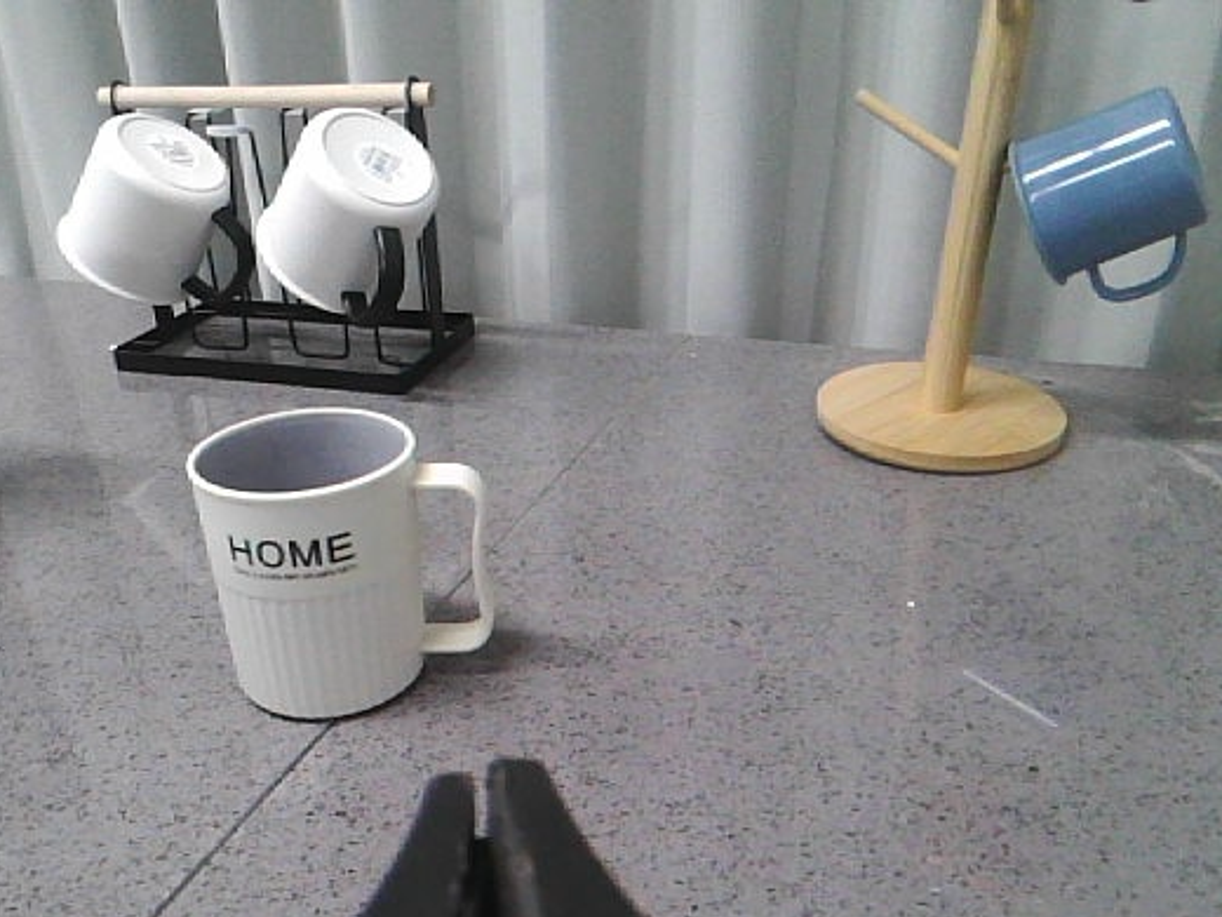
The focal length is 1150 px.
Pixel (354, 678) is 1.8 cm above the work surface.
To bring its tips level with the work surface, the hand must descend 18.1 cm.
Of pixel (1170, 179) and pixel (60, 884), pixel (1170, 179) is higher.
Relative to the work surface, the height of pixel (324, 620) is 4.6 cm.
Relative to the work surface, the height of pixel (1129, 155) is 15.1 cm.
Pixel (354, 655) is 2.8 cm above the work surface.
